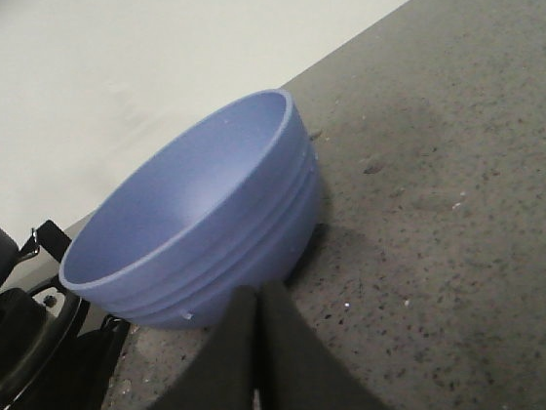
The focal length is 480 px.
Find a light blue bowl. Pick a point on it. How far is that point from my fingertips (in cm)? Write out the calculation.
Where the fingertips would meet: pixel (264, 318), depth ≈ 11.7 cm
Light blue bowl: pixel (175, 216), depth ≈ 32.1 cm
Ahead = object depth - fingertip depth = 32.1 - 11.7 = 20.4 cm
Right of the fingertips ≈ -5.8 cm
Down from the fingertips ≈ -1.3 cm
Straight-line distance = √(ahead² + right² + down²) = √(20.4² + (-5.8)² + (-1.3)²) = 21.2 cm
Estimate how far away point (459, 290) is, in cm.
17.9
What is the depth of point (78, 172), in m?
0.63
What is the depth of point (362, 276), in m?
0.22
